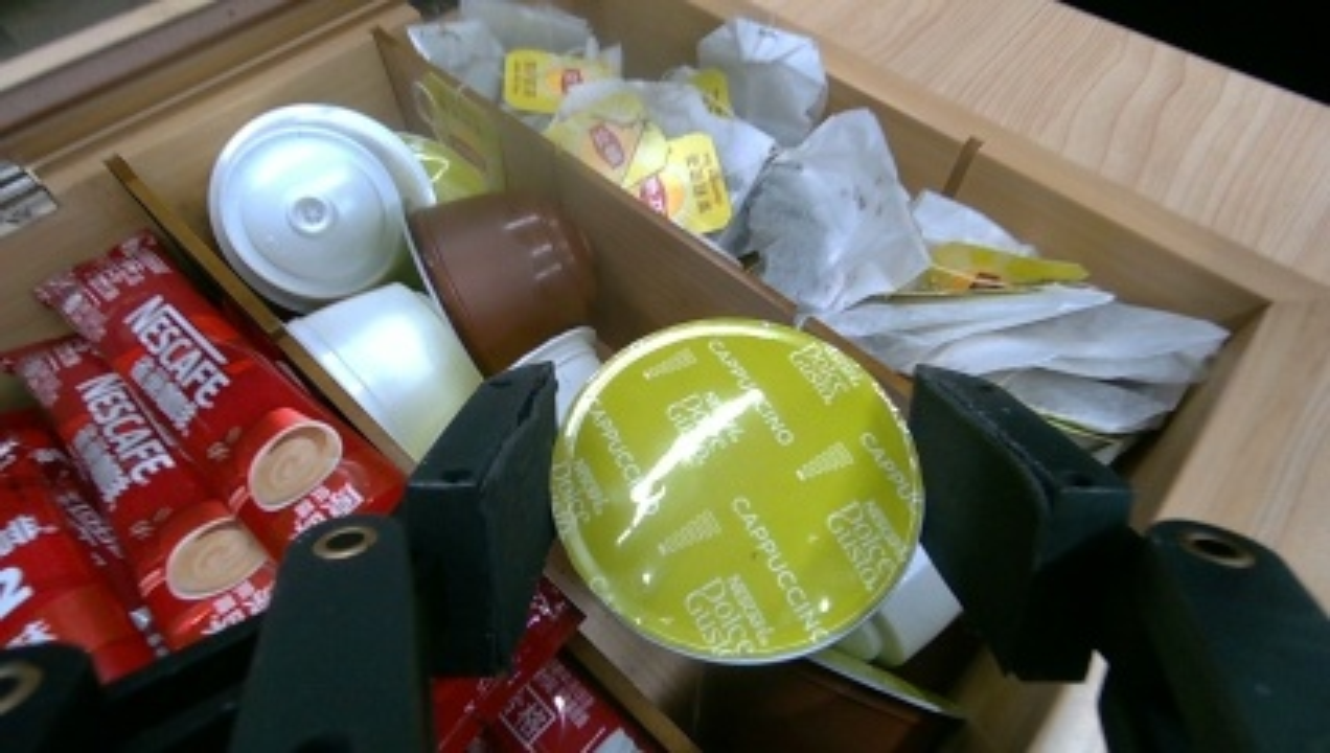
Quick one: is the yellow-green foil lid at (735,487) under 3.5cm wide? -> no
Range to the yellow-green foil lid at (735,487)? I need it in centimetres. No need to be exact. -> 8cm
